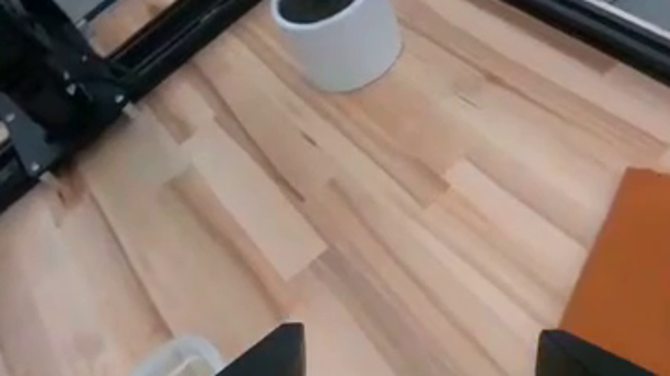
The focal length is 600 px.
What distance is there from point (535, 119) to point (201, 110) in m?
0.318

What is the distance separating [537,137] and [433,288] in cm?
13.7

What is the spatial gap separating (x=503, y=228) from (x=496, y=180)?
0.134 ft

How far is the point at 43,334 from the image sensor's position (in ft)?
1.678

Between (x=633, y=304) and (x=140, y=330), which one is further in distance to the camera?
(x=140, y=330)

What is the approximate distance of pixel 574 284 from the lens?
36.9 cm

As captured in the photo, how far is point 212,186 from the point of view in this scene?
538 mm

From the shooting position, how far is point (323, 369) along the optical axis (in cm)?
39.8

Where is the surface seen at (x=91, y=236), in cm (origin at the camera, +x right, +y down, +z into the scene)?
(-22.2, 4.5, 55.8)

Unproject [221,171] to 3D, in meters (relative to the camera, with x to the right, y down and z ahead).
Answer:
(-0.100, -0.013, 0.544)

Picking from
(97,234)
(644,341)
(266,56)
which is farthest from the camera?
(266,56)

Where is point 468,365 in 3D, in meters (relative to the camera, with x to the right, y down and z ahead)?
(0.083, 0.111, 0.363)

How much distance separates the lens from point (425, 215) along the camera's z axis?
1.439ft

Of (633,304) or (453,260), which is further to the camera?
(453,260)

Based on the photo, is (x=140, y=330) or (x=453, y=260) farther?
(x=140, y=330)

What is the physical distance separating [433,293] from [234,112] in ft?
0.919

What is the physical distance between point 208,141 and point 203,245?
0.373ft

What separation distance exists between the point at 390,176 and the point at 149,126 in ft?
0.902

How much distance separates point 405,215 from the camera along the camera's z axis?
44.5 centimetres

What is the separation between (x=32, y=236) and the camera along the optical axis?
58.9 cm

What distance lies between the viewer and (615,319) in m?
0.336

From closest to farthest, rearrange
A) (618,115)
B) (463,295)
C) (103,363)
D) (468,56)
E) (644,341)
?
(644,341), (463,295), (618,115), (103,363), (468,56)

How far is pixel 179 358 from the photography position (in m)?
0.373
